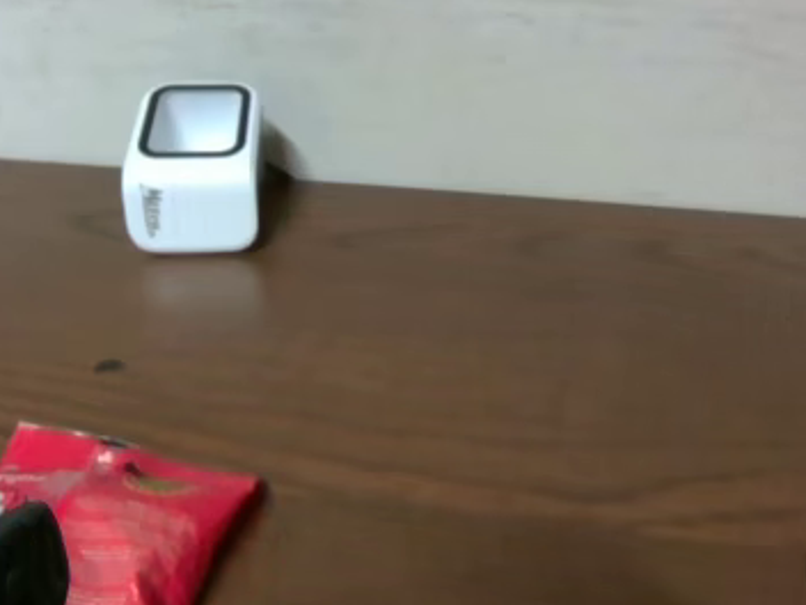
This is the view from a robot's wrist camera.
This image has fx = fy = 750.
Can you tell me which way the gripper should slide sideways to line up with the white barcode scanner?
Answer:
left
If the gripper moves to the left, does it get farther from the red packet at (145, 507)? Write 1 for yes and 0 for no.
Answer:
0
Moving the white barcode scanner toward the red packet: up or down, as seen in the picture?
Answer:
down
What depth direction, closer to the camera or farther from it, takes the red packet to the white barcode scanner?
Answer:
farther
